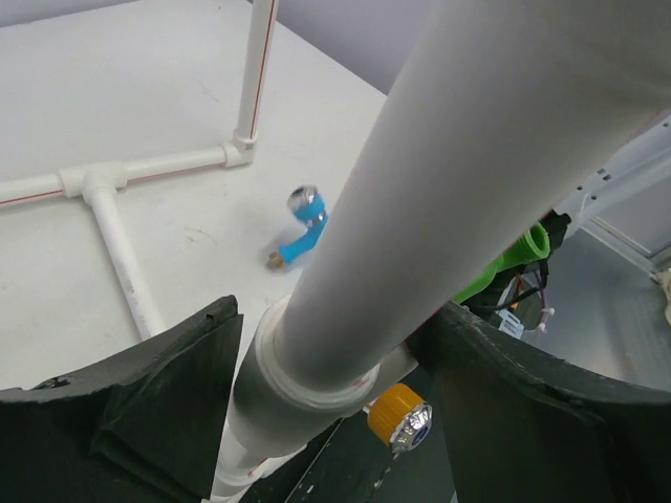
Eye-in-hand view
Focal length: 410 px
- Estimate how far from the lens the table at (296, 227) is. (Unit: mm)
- 509 mm.
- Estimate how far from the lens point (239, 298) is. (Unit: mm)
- 440 mm.
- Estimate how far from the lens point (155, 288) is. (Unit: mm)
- 423 mm.
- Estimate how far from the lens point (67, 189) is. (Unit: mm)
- 449 mm.
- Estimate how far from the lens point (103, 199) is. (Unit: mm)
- 453 mm.
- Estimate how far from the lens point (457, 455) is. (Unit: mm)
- 114 mm.
